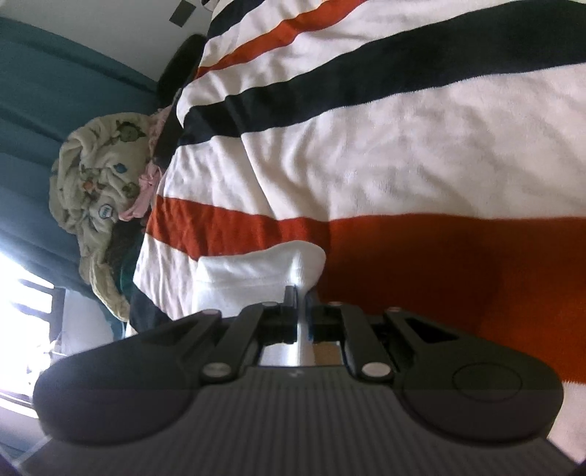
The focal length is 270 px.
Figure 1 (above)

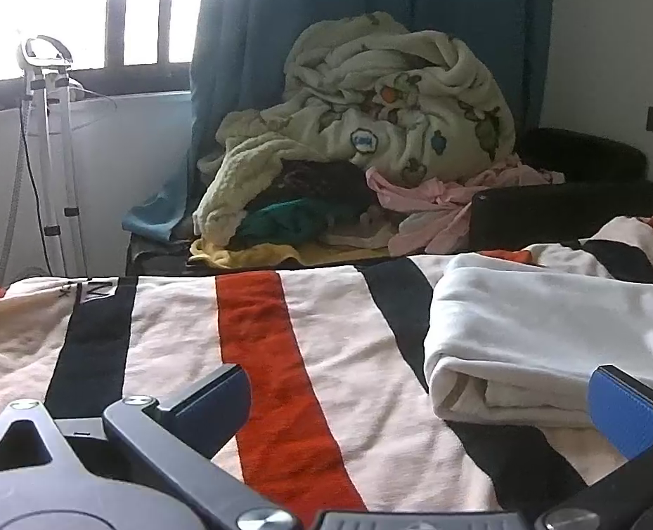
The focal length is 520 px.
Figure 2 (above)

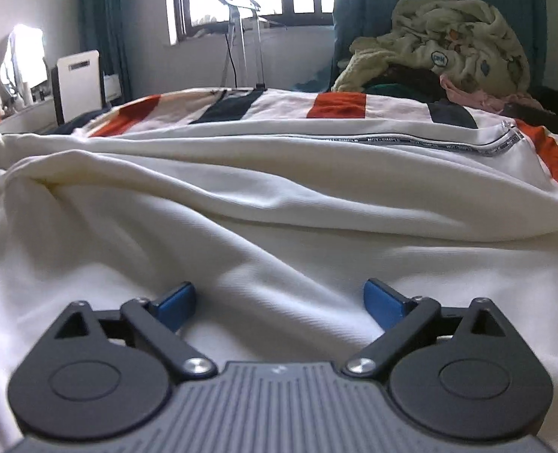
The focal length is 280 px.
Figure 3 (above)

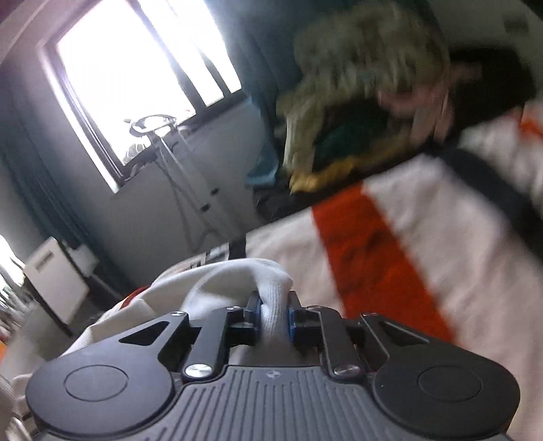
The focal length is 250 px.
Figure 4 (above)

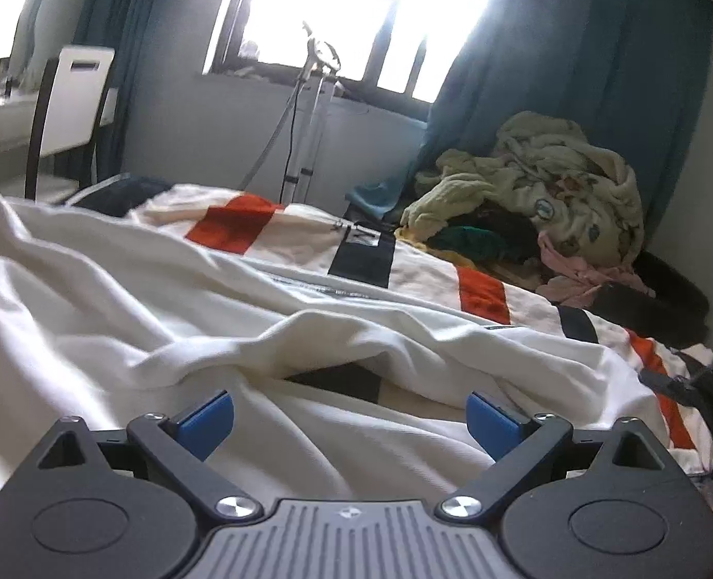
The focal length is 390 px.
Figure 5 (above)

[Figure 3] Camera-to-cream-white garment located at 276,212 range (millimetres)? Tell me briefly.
Close to 194 millimeters.
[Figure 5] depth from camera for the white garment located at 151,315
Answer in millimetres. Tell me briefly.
It's 285 millimeters away.
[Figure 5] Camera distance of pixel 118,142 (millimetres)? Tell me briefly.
About 1484 millimeters.
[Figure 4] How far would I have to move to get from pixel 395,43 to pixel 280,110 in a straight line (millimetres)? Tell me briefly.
roughly 640 millimeters
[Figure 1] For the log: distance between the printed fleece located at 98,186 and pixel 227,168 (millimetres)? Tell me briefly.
About 1062 millimeters.
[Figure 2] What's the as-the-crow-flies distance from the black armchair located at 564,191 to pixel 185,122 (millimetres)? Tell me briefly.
Approximately 1216 millimeters.
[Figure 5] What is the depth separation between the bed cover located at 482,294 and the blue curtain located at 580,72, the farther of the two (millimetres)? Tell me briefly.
It's 745 millimeters deeper.
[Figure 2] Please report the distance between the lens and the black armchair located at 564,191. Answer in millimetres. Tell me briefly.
Roughly 1341 millimeters from the viewpoint.
